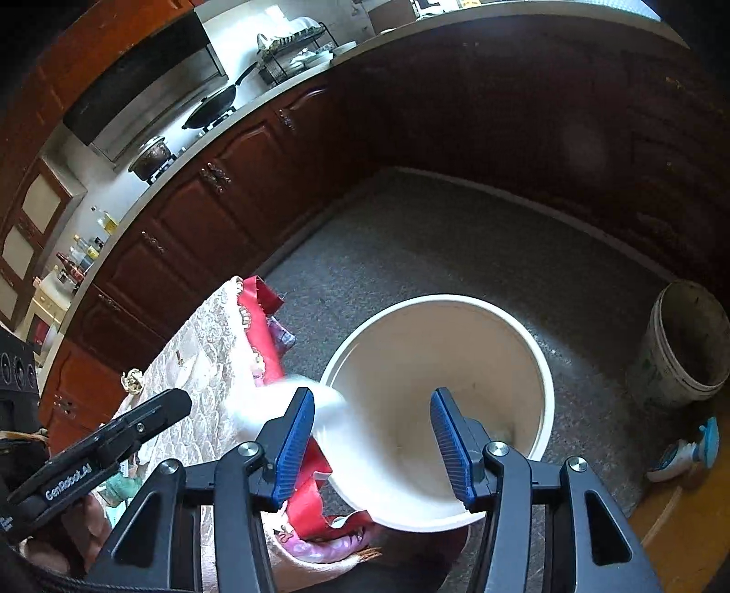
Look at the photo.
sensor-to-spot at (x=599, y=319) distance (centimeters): 60.2
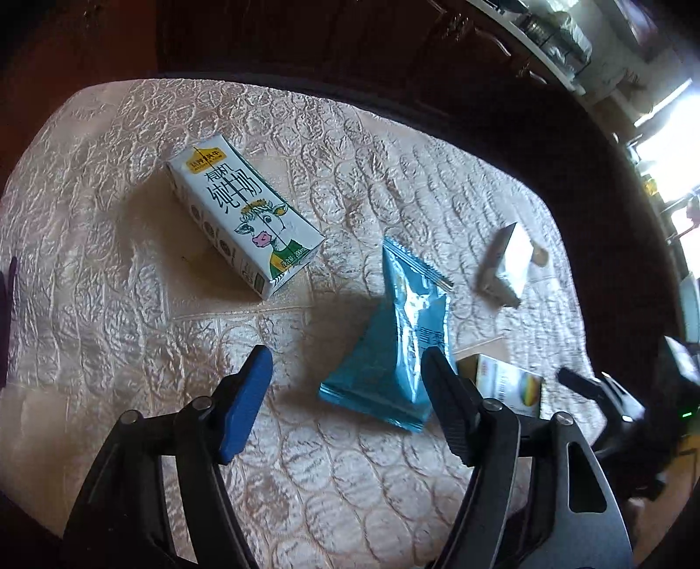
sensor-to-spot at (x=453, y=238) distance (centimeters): 26.9
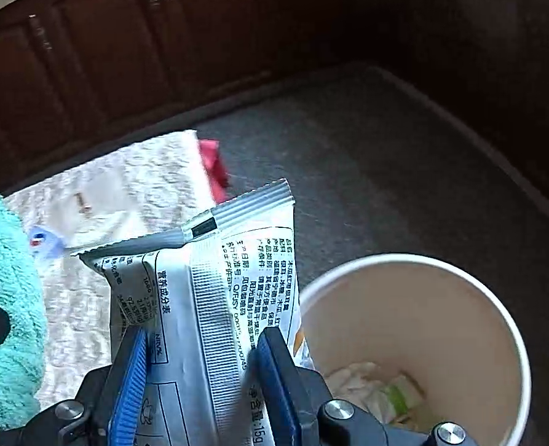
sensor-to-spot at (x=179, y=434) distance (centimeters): 9.8
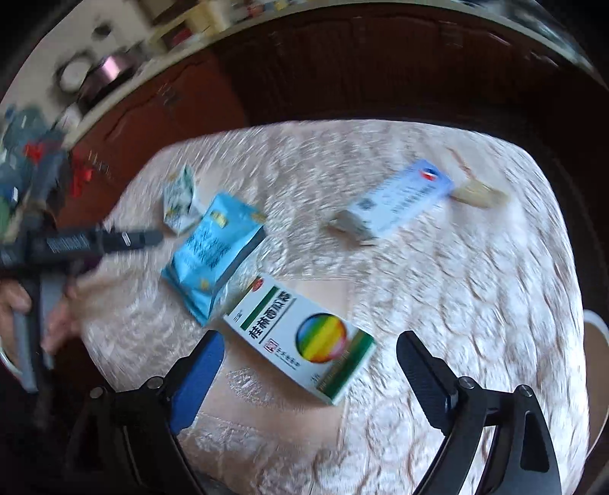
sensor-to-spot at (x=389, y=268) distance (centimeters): 19.7
